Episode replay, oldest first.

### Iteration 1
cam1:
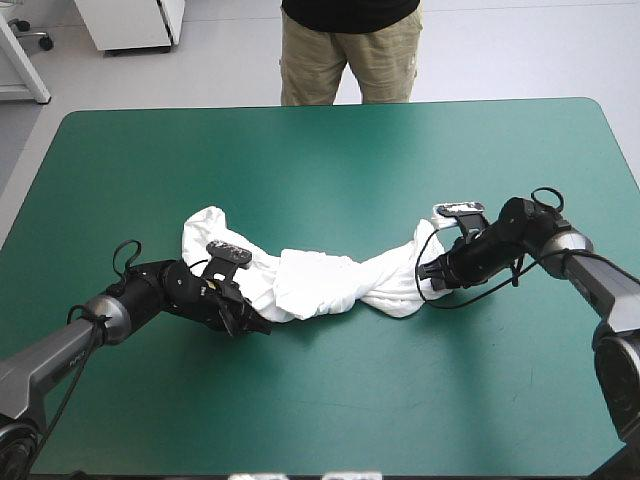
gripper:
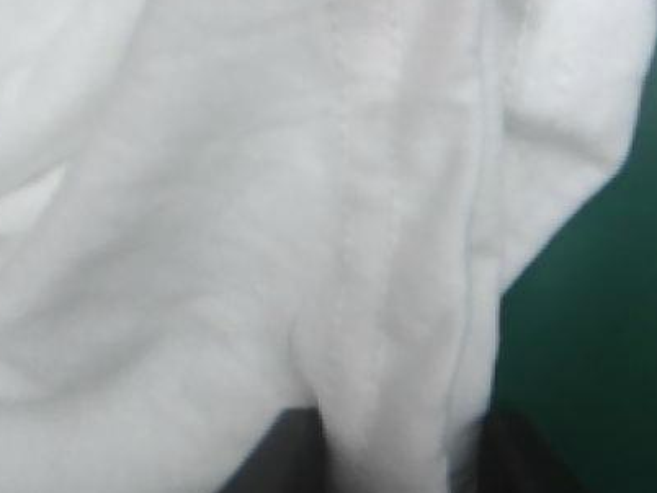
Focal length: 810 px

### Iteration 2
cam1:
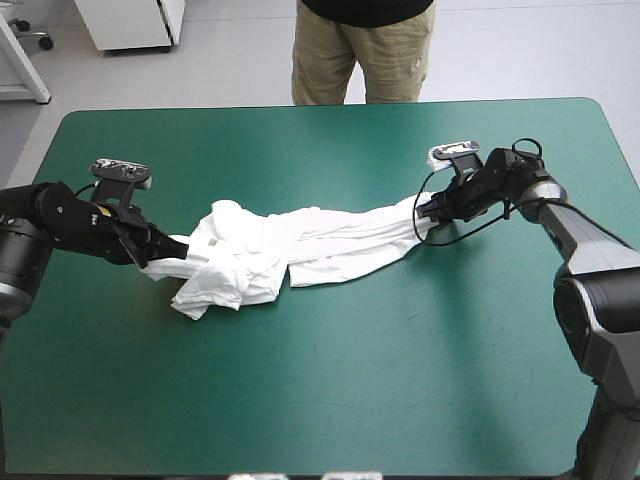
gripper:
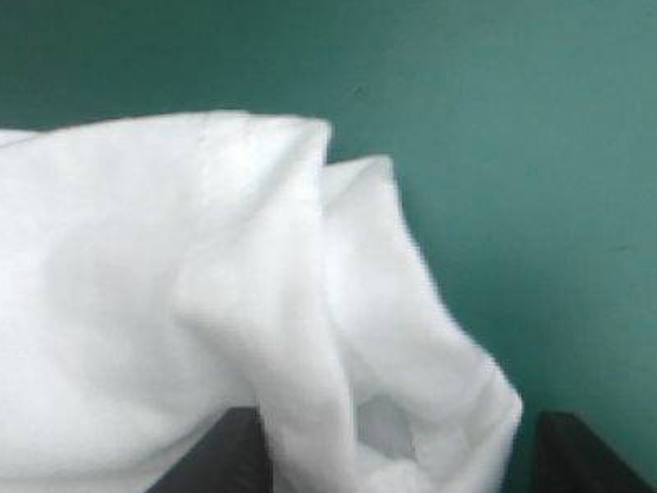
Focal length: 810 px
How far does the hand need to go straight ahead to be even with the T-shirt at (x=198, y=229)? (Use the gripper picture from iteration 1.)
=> 15 mm
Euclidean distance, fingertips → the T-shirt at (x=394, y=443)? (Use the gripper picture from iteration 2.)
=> 8 mm
